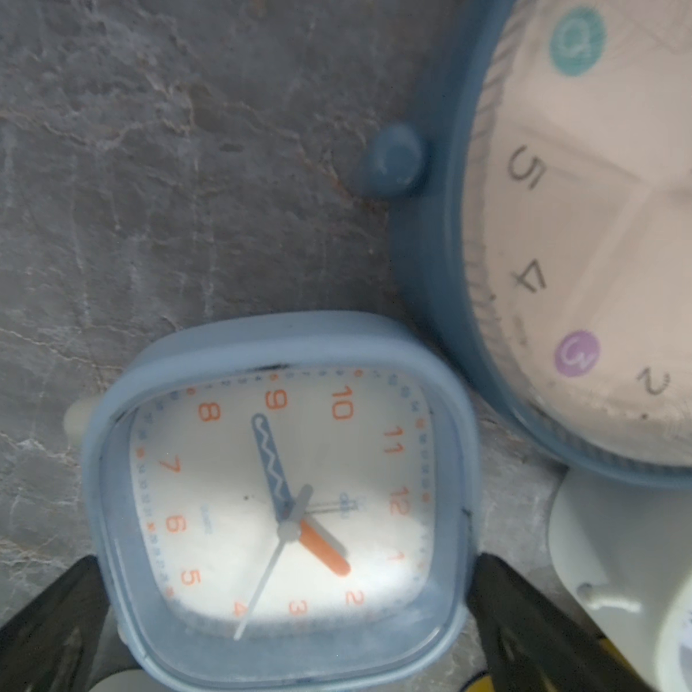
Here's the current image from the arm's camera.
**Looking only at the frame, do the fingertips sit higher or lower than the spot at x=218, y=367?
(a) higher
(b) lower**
b

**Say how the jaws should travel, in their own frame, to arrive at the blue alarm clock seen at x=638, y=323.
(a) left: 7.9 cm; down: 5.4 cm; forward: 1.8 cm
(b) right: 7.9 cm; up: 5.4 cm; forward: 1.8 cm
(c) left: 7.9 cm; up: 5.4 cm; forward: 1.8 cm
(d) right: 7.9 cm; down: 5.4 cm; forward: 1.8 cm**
b

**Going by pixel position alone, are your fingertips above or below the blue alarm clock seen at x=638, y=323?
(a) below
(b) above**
a

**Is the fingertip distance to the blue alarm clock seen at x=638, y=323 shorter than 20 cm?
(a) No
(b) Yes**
b

